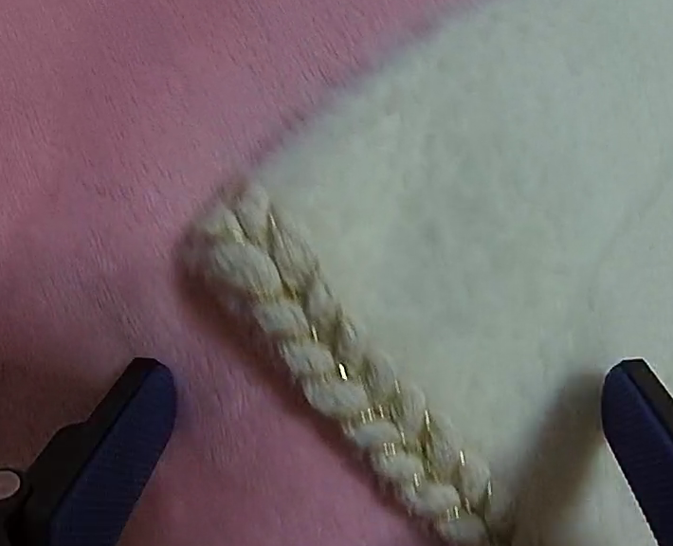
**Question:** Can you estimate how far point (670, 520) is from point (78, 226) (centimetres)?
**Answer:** That's roughly 13 cm.

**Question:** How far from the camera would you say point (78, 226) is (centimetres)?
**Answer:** Point (78, 226) sits about 12 cm away.

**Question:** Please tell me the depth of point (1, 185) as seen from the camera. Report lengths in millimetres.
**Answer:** Around 116 mm.

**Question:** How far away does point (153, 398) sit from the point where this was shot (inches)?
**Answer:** 4 in from the camera.

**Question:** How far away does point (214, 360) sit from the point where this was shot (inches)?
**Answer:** Somewhere near 5 in.

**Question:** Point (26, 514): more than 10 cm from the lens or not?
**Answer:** Nope.

